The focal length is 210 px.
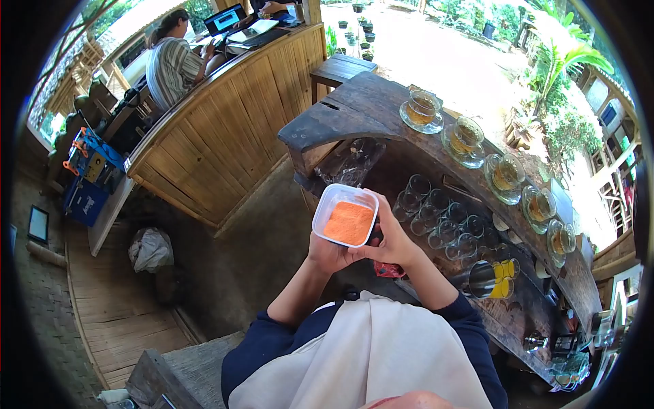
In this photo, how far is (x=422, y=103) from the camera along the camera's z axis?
0.443 meters

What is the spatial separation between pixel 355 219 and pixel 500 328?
0.584 m

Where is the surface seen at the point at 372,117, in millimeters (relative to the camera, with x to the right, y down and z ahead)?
(107, -241, 484)

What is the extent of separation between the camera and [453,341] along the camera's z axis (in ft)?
0.624

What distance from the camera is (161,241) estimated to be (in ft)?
4.043

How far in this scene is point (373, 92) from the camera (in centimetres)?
52.5

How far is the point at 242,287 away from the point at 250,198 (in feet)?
2.132

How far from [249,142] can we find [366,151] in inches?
33.51

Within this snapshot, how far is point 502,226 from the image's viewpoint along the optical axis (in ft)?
1.623

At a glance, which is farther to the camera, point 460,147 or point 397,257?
point 460,147

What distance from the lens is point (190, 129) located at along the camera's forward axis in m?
0.741

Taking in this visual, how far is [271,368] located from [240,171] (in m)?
1.225

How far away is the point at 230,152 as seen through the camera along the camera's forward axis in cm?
105.3

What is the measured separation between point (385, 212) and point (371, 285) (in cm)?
107.4

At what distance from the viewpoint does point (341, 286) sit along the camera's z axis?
4.260ft

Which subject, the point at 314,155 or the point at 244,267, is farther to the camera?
the point at 244,267

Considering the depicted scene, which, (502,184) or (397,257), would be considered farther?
(502,184)

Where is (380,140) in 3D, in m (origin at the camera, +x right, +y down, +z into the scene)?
(0.158, -0.226, 0.622)

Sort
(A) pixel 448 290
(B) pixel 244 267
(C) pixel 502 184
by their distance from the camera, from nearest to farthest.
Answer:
1. (A) pixel 448 290
2. (C) pixel 502 184
3. (B) pixel 244 267

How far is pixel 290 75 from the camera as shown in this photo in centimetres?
103.6

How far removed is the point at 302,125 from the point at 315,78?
2.483 feet

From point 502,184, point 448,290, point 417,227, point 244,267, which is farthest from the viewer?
point 244,267

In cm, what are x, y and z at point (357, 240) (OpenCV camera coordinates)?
(4.4, 4.6, 33.9)
